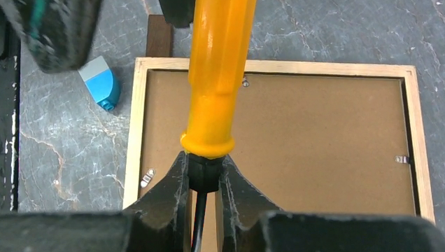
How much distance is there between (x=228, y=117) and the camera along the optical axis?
0.096 meters

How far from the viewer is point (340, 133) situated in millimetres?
360

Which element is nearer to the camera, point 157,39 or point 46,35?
point 46,35

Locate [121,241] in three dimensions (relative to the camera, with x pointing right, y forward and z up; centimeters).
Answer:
(-1.2, 3.6, -1.4)

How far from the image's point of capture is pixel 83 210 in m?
0.331

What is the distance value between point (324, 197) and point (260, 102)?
0.129 meters

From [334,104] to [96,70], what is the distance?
0.279 m

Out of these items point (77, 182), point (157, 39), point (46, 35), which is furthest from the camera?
point (157, 39)

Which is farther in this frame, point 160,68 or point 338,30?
point 338,30

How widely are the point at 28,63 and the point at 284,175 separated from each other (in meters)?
0.338

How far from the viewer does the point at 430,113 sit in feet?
1.252

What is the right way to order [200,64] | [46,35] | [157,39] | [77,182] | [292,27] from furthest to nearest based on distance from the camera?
[292,27] > [157,39] > [77,182] > [200,64] > [46,35]

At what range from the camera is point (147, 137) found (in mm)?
341

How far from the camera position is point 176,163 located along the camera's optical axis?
0.396 feet

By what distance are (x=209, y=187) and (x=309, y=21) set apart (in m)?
0.349

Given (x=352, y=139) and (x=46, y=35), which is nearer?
(x=46, y=35)

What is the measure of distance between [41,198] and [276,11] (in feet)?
1.196

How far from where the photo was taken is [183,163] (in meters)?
0.121

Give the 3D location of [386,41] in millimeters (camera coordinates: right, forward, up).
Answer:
(212, 398, 109)

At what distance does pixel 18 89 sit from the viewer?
35.6cm

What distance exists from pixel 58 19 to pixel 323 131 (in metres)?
0.335

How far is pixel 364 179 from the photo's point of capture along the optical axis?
1.149 ft

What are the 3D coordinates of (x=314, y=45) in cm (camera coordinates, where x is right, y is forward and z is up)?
(11.7, 39.0, 10.3)
